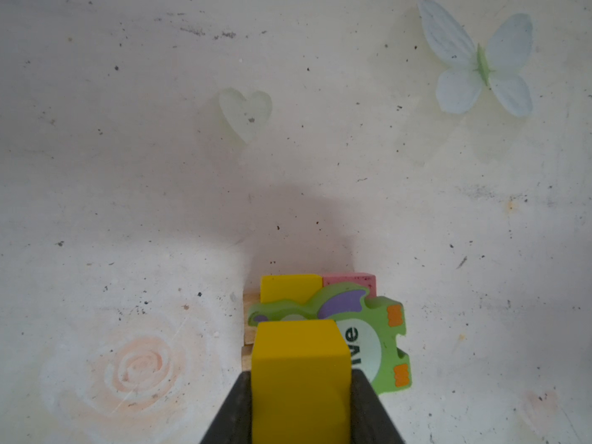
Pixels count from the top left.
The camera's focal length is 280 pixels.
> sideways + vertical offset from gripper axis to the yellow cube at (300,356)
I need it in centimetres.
Left 0.0 cm, up 1.7 cm.
